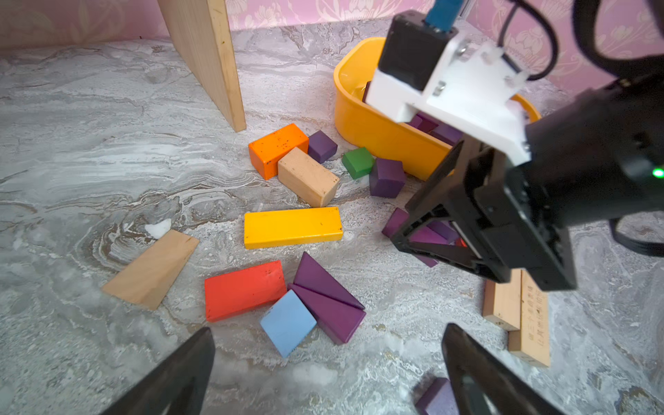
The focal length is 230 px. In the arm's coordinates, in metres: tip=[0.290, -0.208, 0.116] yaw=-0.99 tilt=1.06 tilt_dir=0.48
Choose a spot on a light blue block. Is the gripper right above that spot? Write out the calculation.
Light blue block: pixel (289, 322)
Spot straight below the gripper: (306, 351)
Offset right in the picture ~ -0.015 m
Offset up in the picture ~ 0.015 m
Picture right, in the arm's axes = (cos(yaw), sin(yaw)) = (cos(-0.99), sin(-0.99)) = (0.549, -0.836)
Picture up, in the arm's axes = (-sin(yaw), cos(yaw)) = (0.836, 0.549)
Move = offset right * picture right + offset up * picture up = -0.015 * (0.549, -0.836) + 0.015 * (0.836, 0.549) = (0.004, 0.021) m
Target = tip + move = (0.290, -0.208) + (0.004, 0.021) = (0.294, -0.187) m
Length of the move = sqrt(0.004**2 + 0.021**2) = 0.021 m
Lined up (within 0.02 m)? 0.021 >= 0.02, so no
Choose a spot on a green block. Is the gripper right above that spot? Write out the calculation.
Green block: pixel (358, 159)
Spot straight below the gripper: (306, 351)
Offset right in the picture ~ 0.051 m
Offset up in the picture ~ 0.181 m
Picture right, in the arm's axes = (cos(yaw), sin(yaw)) = (cos(-0.99), sin(-0.99)) = (0.549, -0.836)
Picture up, in the arm's axes = (-sin(yaw), cos(yaw)) = (0.836, 0.549)
Move = offset right * picture right + offset up * picture up = 0.051 * (0.549, -0.836) + 0.181 * (0.836, 0.549) = (0.179, 0.057) m
Target = tip + move = (0.290, -0.208) + (0.179, 0.057) = (0.469, -0.151) m
Length of the move = sqrt(0.179**2 + 0.057**2) = 0.188 m
Lined up (within 0.02 m)? 0.188 >= 0.02, so no
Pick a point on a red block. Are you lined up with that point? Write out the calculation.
Red block: pixel (238, 291)
Spot straight below the gripper: (306, 351)
Offset right in the picture ~ -0.056 m
Offset up in the picture ~ 0.037 m
Picture right, in the arm's axes = (cos(yaw), sin(yaw)) = (cos(-0.99), sin(-0.99)) = (0.549, -0.836)
Picture up, in the arm's axes = (-sin(yaw), cos(yaw)) = (0.836, 0.549)
Move = offset right * picture right + offset up * picture up = -0.056 * (0.549, -0.836) + 0.037 * (0.836, 0.549) = (0.000, 0.067) m
Target = tip + move = (0.290, -0.208) + (0.000, 0.067) = (0.290, -0.141) m
Length of the move = sqrt(0.000**2 + 0.067**2) = 0.067 m
Lined up (within 0.02 m)? 0.067 >= 0.02, so no
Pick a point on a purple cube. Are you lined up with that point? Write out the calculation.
Purple cube: pixel (388, 176)
Spot straight below the gripper: (306, 351)
Offset right in the picture ~ 0.077 m
Offset up in the picture ~ 0.148 m
Picture right, in the arm's axes = (cos(yaw), sin(yaw)) = (cos(-0.99), sin(-0.99)) = (0.549, -0.836)
Picture up, in the arm's axes = (-sin(yaw), cos(yaw)) = (0.836, 0.549)
Move = offset right * picture right + offset up * picture up = 0.077 * (0.549, -0.836) + 0.148 * (0.836, 0.549) = (0.166, 0.017) m
Target = tip + move = (0.290, -0.208) + (0.166, 0.017) = (0.456, -0.191) m
Length of the move = sqrt(0.166**2 + 0.017**2) = 0.167 m
Lined up (within 0.02 m)? 0.167 >= 0.02, so no
